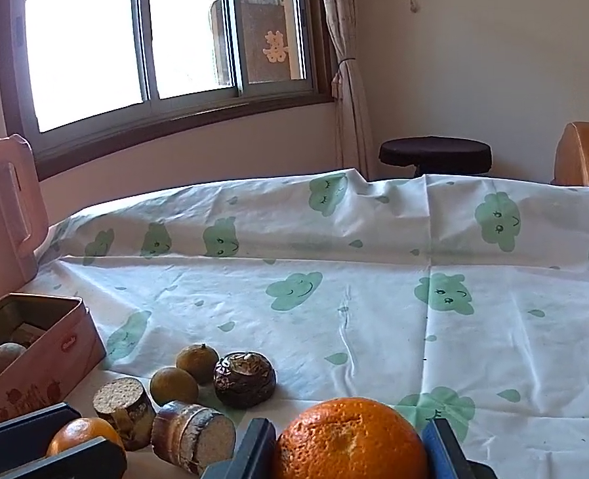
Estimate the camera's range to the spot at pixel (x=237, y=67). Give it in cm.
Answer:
~184.4 centimeters
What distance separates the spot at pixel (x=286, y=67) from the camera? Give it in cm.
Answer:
~221.5 centimeters
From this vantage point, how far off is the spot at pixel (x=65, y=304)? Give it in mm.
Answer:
~292 millimeters
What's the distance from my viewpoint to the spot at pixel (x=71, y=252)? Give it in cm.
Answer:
~50.9 centimeters
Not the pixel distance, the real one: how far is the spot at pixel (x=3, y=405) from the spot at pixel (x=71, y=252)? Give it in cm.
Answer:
~34.8 centimeters
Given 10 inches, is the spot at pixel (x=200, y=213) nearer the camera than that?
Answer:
No
